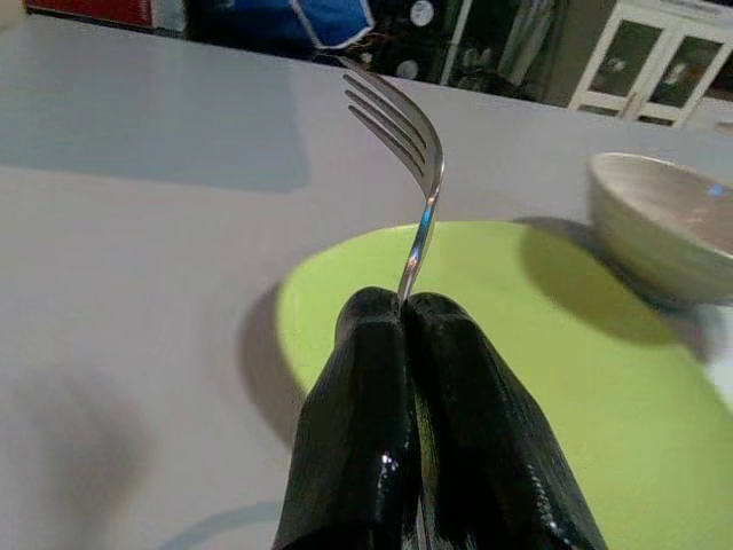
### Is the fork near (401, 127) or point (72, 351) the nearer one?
The fork near (401, 127)

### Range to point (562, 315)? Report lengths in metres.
About 0.259 metres

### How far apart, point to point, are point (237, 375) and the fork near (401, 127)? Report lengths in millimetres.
About 119 millimetres

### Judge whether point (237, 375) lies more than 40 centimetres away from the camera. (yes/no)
No

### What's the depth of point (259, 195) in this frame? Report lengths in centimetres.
About 30.6 centimetres

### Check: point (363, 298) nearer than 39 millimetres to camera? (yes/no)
No

